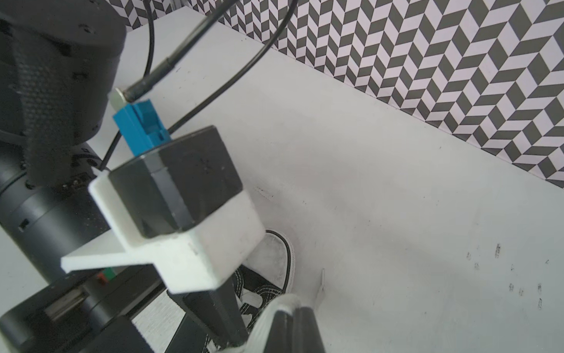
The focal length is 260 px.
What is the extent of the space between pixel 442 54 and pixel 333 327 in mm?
403

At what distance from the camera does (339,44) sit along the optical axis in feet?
1.641

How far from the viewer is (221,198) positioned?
95 millimetres

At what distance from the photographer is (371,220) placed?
1.191 ft

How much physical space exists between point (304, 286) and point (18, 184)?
0.268m

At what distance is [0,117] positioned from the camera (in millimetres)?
110

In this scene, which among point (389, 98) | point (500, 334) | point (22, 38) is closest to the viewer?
point (22, 38)

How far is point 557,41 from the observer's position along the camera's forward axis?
33.1 centimetres

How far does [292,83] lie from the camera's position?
0.524 metres

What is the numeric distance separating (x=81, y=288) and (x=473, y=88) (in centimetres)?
52.3

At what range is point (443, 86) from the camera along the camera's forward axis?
43.9cm

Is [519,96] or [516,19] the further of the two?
[519,96]

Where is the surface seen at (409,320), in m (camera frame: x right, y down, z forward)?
(0.139, 0.147, 0.297)

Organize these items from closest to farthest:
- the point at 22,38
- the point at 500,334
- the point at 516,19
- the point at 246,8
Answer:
the point at 22,38, the point at 500,334, the point at 516,19, the point at 246,8

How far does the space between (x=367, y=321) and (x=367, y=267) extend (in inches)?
2.22

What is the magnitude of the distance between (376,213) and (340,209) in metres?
0.050

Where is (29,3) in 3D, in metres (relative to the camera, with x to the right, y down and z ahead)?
(-0.095, -0.061, 0.090)

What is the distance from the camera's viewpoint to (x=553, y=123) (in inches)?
15.07

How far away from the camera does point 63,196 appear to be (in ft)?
0.432

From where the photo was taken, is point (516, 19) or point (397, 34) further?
point (397, 34)

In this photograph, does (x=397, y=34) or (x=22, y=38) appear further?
(x=397, y=34)

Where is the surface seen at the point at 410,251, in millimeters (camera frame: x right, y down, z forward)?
(163, 88, 344)

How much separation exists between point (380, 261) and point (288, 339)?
28.6 centimetres
